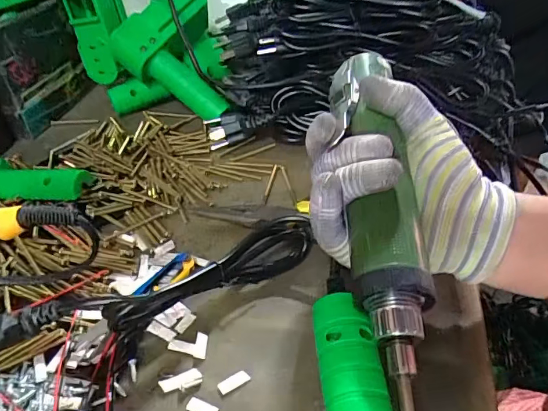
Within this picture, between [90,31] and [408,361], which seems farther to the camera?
[90,31]

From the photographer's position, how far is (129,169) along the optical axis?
42.6 centimetres

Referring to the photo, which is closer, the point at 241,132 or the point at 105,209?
the point at 105,209

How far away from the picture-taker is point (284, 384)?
264 mm

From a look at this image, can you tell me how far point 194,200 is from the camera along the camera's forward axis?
399 millimetres

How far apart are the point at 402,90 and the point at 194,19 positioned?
1.083ft

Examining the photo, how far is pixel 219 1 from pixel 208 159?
24.5cm

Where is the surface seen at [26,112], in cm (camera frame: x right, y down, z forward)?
(-26.6, -10.0, 46.0)

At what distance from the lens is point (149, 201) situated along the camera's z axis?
1.273 feet

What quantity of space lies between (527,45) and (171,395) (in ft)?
3.120

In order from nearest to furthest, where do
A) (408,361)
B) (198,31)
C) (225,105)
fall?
(408,361) < (225,105) < (198,31)

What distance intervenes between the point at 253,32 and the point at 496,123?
0.284 m

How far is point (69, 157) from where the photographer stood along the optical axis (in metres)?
0.427

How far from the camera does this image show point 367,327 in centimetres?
23.9

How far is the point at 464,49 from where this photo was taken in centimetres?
48.8

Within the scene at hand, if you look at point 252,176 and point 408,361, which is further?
point 252,176

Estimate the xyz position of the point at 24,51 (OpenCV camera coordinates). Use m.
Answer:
(-0.262, -0.161, 0.450)

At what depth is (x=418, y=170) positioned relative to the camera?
0.881 ft

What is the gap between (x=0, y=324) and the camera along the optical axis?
0.869ft

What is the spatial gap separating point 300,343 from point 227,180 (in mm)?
190

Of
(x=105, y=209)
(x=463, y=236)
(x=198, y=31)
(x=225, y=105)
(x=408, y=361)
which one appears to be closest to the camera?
(x=408, y=361)

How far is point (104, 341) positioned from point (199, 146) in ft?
0.780

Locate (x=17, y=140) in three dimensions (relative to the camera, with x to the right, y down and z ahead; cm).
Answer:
(-28.3, -7.2, 47.0)
